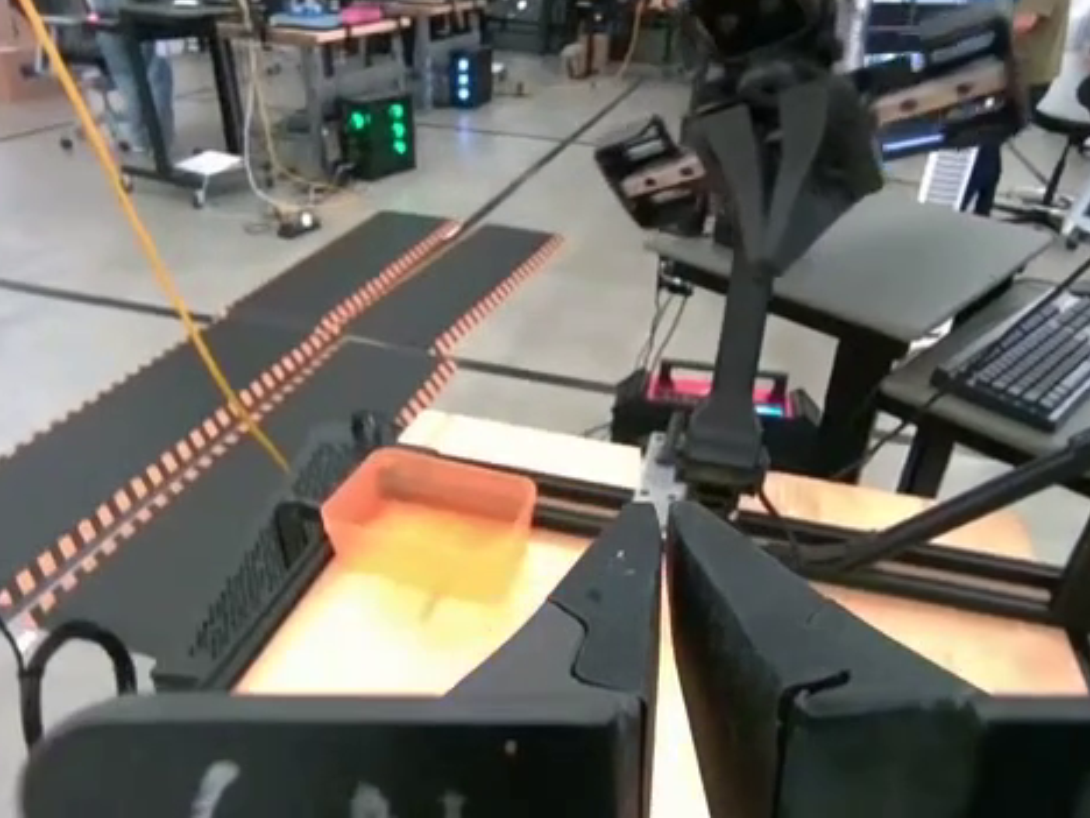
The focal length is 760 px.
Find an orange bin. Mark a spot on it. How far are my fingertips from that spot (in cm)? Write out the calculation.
Where the fingertips would meet: at (660, 537), depth ≈ 11.0 cm
Orange bin: at (427, 516), depth ≈ 80.3 cm
Forward = object depth - fingertip depth = 80.3 - 11.0 = 69.3 cm
Right of the fingertips ≈ -18.4 cm
Down from the fingertips ≈ 9.9 cm
Straight-line distance = √(forward² + right² + down²) = √(69.3² + (-18.4)² + 9.9²) = 72.4 cm
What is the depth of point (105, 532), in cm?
191.8
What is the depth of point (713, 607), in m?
0.08
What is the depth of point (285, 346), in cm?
282.5
